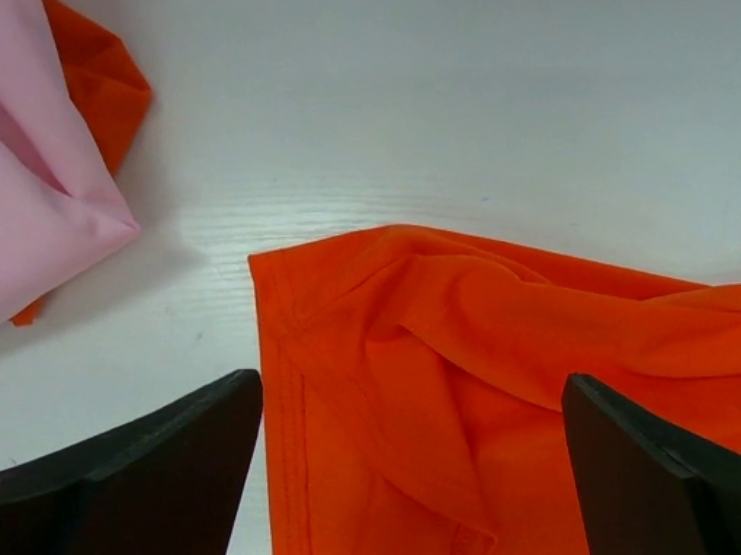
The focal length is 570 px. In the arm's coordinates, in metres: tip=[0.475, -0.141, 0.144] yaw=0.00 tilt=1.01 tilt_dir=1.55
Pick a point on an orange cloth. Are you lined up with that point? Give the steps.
Orange cloth: at (422, 347)
Spot straight below the gripper: (408, 387)
Error right in the image ≈ 0.006 m
Error up in the image ≈ 0.017 m
Image right, in the arm's axes = (cos(yaw), sin(yaw)) = (cos(0.00), sin(0.00)) = (1.000, 0.000)
Image up, in the arm's axes = (-sin(yaw), cos(yaw)) = (0.000, 1.000)
Move = error right × image right + error up × image up = 0.006 × (1.000, 0.000) + 0.017 × (0.000, 1.000) = (0.006, 0.017) m
Target = tip + move = (0.475, -0.141) + (0.006, 0.017) = (0.481, -0.124) m
Distance to move = √(0.006² + 0.017²) = 0.018 m
Lined up (within 0.02 m)? 0.018 < 0.02, so yes
